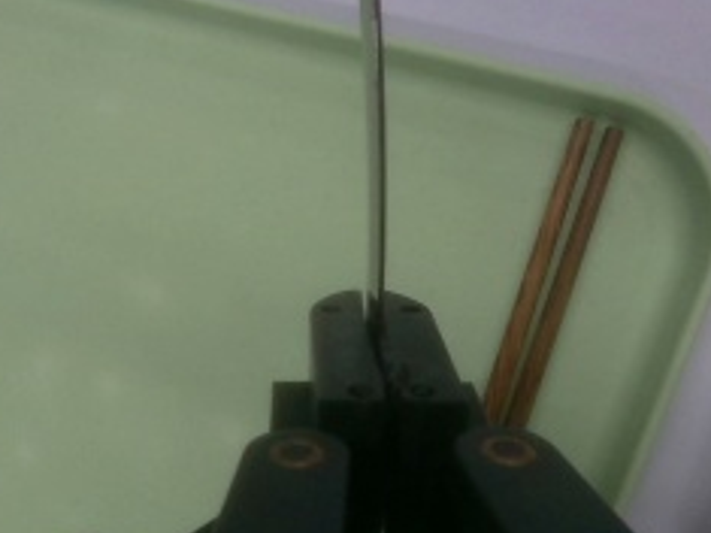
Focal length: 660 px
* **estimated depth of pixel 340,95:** 19.2 centimetres
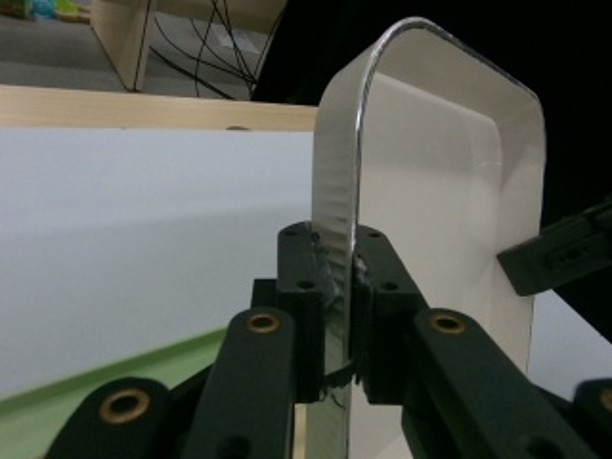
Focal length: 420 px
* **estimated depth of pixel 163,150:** 38.9 centimetres
